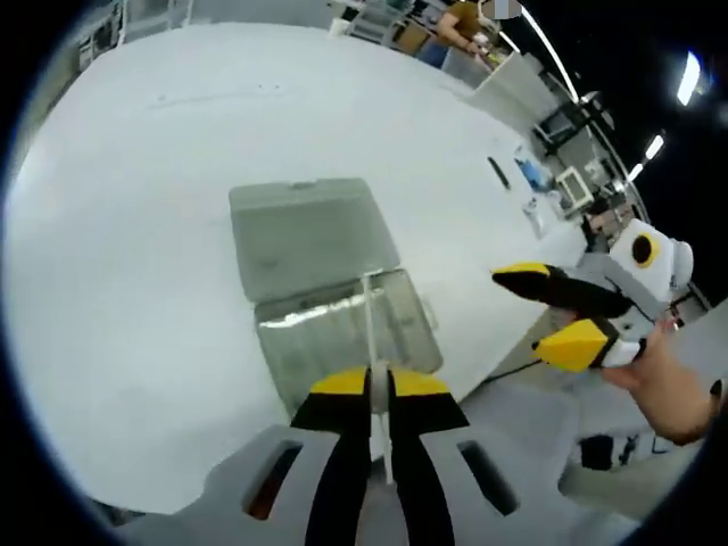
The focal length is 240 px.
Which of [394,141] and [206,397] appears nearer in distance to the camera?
[206,397]

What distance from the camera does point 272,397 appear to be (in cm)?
19.0

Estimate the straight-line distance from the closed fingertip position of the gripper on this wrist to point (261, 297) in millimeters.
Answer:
114

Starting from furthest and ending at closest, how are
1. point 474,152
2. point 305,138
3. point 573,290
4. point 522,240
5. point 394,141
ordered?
point 474,152 > point 522,240 > point 394,141 > point 305,138 > point 573,290

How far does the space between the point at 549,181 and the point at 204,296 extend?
1311 millimetres

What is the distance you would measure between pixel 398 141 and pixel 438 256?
24.5 cm

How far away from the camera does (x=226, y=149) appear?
255 millimetres

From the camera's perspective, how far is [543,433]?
0.186 m

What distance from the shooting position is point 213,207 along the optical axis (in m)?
0.225

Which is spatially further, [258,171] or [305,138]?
[305,138]

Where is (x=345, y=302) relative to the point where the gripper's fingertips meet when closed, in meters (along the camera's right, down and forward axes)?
(-0.029, -0.010, 0.137)

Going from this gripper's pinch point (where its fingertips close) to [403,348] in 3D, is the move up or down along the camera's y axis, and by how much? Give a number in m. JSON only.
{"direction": "down", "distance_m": 0.044}

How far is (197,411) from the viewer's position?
148 millimetres

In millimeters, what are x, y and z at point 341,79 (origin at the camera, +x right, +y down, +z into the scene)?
(-77, -443, 449)

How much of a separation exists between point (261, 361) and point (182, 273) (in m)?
0.119

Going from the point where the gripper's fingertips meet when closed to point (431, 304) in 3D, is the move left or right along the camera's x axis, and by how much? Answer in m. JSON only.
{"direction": "right", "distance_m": 0.080}

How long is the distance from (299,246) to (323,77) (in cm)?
44.7

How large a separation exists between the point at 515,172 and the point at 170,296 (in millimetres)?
979

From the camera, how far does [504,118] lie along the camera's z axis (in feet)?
3.305

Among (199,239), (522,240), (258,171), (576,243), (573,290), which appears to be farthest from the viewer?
(576,243)

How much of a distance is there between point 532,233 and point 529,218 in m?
0.056

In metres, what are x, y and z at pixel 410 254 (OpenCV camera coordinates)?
(0.049, -0.015, 0.330)

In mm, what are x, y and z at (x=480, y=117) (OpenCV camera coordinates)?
(454, -628, 821)

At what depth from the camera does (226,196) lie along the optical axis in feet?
0.777

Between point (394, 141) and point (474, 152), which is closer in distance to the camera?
point (394, 141)

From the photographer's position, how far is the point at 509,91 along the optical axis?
31.16 inches

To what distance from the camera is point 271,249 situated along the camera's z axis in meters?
0.215
